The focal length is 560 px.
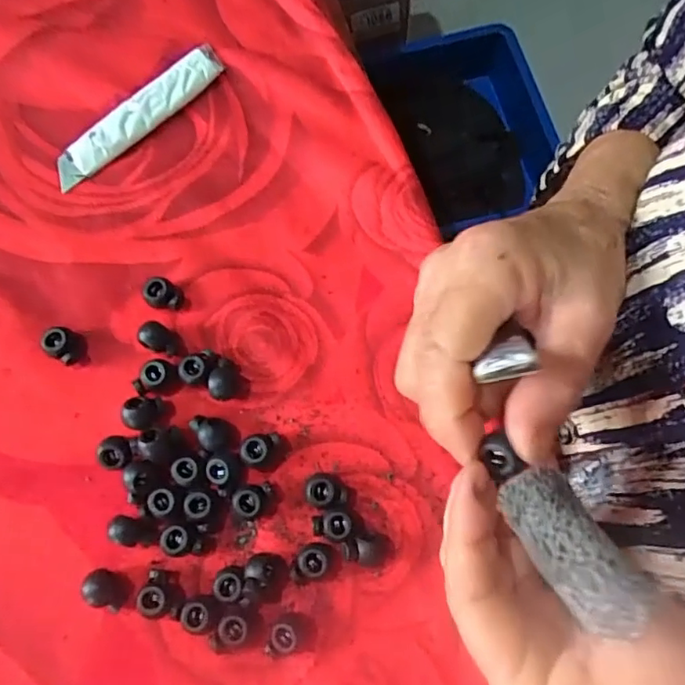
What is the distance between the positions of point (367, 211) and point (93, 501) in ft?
0.634

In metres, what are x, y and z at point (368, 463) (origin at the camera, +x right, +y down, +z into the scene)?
(0.012, 0.056, 0.258)

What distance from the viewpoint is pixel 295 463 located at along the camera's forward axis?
0.258 m

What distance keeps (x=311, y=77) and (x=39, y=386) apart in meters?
0.217

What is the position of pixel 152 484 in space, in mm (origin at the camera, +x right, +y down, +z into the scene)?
(-85, 64, 250)

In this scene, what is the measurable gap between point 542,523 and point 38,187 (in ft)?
0.961

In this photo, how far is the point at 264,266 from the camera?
11.17 inches

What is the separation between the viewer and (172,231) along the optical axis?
0.950 feet

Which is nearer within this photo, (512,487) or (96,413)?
(512,487)

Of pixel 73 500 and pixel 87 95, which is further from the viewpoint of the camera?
pixel 87 95

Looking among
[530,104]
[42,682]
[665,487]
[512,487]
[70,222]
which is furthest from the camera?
[530,104]

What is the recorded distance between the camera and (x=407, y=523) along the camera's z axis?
0.821ft

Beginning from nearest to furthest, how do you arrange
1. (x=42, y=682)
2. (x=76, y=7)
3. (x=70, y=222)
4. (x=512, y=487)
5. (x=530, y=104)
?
1. (x=512, y=487)
2. (x=42, y=682)
3. (x=70, y=222)
4. (x=76, y=7)
5. (x=530, y=104)

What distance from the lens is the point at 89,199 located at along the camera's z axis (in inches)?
11.63

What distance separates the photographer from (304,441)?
259 mm

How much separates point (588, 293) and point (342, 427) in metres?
0.123

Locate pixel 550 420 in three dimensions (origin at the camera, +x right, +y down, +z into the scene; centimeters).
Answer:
(6.8, 2.5, 18.1)

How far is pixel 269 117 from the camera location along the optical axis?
30.8cm

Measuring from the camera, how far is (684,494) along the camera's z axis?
0.679 ft

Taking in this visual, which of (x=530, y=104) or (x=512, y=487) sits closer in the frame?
(x=512, y=487)

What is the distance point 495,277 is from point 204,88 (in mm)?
215

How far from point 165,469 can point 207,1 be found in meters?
0.269

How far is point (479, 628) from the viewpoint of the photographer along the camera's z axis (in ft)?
0.590
